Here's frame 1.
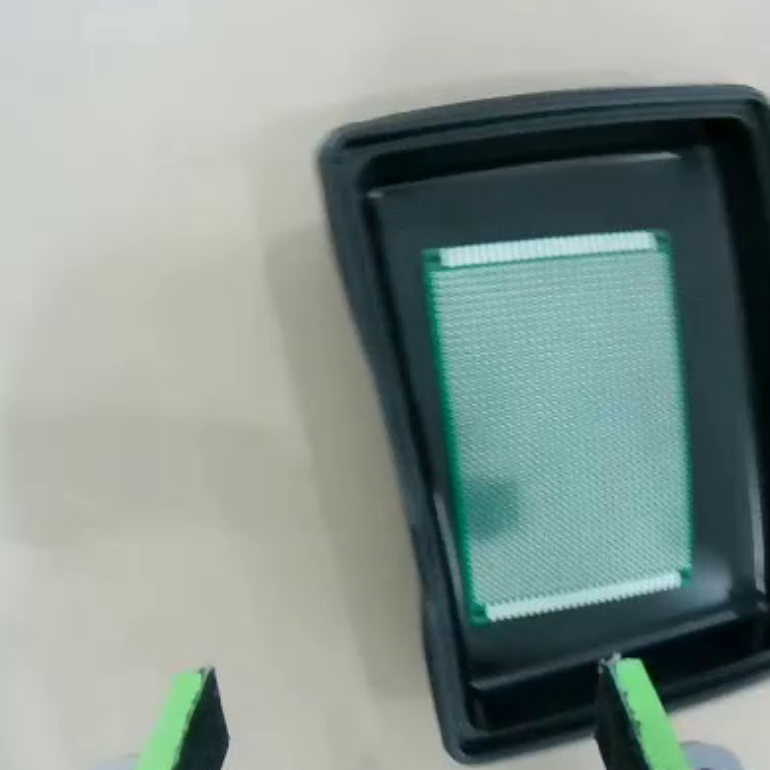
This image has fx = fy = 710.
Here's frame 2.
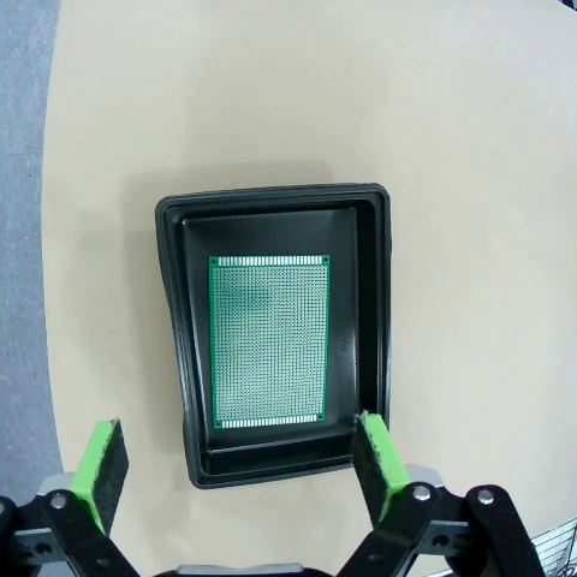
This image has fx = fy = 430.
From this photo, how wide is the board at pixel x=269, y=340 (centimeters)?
~7.9 cm.

